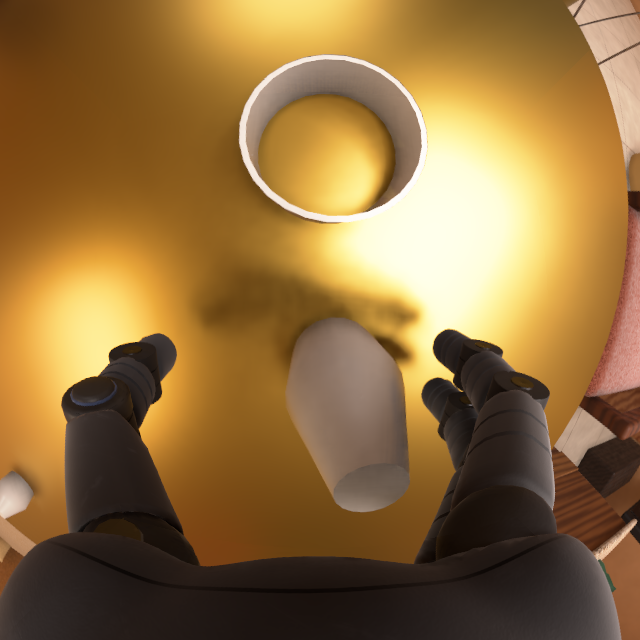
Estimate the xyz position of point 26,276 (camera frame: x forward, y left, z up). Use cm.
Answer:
(15.3, 24.7, 3.7)

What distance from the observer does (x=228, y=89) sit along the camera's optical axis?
0.133 m

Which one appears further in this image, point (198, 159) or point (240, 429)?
point (240, 429)

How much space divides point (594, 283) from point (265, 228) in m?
0.289

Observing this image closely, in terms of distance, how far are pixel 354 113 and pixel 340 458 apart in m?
0.178

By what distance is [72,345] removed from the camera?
0.567 ft

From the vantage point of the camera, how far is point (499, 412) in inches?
2.72

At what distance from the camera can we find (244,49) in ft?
0.406

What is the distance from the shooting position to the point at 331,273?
0.170 meters

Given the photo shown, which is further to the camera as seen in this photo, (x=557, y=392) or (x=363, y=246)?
(x=557, y=392)

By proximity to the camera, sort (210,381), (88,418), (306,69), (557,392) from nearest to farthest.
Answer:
(88,418) < (306,69) < (210,381) < (557,392)

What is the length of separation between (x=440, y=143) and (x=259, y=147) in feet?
0.367

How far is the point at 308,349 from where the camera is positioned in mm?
140

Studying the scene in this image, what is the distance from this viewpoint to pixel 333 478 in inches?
3.28

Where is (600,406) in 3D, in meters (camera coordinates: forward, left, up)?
(0.502, -0.764, -0.236)

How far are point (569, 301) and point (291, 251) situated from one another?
235 millimetres

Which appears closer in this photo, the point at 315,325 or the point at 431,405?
the point at 431,405

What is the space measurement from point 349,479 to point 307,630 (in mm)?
69

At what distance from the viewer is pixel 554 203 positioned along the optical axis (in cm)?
16.2

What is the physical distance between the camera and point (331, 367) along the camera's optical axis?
0.119 meters

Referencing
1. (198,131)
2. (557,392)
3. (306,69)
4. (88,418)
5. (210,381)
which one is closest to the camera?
(88,418)

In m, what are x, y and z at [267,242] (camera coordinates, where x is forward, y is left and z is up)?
(0.163, 0.031, 0.045)

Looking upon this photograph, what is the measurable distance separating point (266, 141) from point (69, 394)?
0.159 meters
